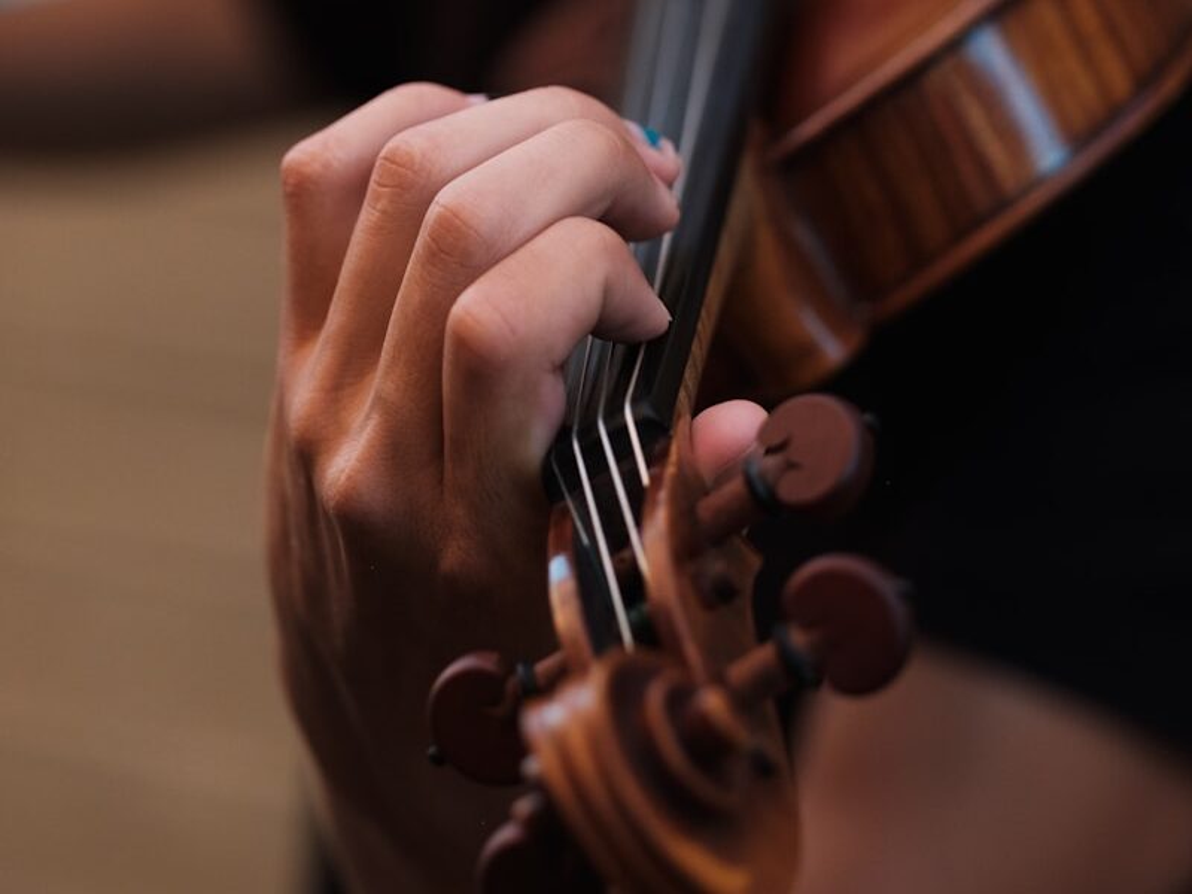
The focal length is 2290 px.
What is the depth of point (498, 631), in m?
0.540
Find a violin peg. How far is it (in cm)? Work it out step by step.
Position in the image: (794, 468)
Edge pixels: (699, 529), (864, 423)
Size in pixels = √((864 - 699)² + (529 - 423)²) = 196 px
Physical size ≈ 3.8 cm
Depth = focal length · physical size / size in pixels = 2290 · 3.8 / 196 = 44.4 cm
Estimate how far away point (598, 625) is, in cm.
45.2
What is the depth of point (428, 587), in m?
0.550
